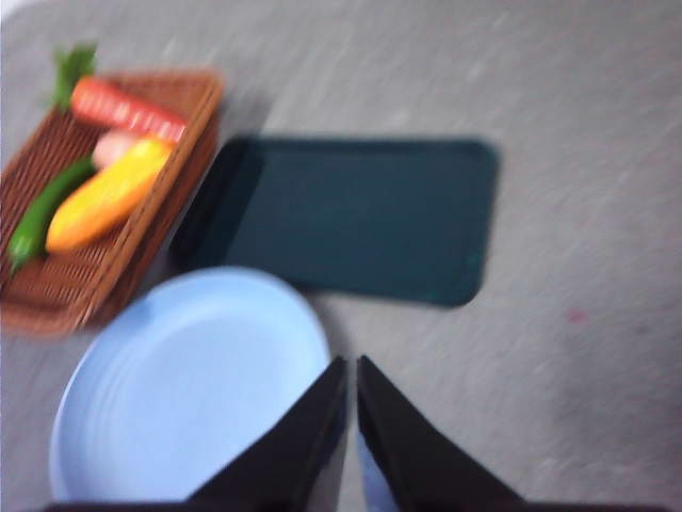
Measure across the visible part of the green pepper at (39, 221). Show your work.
True size ≈ 12.4 cm
Edge pixels: (11, 267), (80, 159)
Apparent size = √((80 − 11)² + (267 − 159)²) = 128 px
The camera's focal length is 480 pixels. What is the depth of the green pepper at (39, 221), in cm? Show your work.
Distance = focal length × true size / apparent size = 480 × 12.4 / 128 = 46.5 cm
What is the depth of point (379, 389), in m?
0.099
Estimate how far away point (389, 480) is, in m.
0.073
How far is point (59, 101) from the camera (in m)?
0.501
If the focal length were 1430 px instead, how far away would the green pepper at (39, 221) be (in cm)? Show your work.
Distance = focal length × true size / apparent size = 1430 × 12.4 / 128 = 138.5 cm
